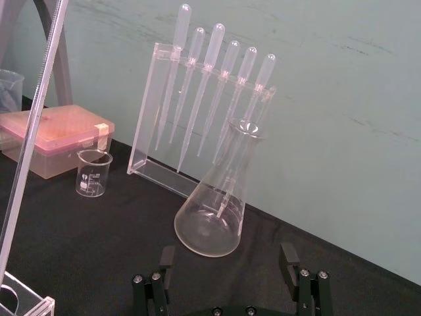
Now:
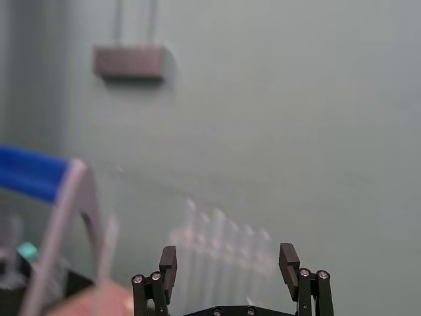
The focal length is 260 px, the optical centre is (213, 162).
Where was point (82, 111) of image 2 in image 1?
out of view
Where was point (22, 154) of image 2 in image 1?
out of view
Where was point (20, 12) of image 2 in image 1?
out of view
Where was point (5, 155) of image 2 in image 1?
out of view
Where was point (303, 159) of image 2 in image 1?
[316, 15]
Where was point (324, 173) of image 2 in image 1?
[335, 36]
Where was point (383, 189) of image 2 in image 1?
[392, 64]
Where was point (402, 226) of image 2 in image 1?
[395, 106]
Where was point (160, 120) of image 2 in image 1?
out of view
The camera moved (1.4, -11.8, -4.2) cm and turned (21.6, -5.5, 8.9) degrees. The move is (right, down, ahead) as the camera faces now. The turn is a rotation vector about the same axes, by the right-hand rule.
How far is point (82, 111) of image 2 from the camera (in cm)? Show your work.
In image 1: out of view, so can't triangulate
Depth ≈ 91.3 cm
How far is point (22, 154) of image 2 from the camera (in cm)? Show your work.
In image 1: out of view, so can't triangulate
Depth ≈ 44.6 cm
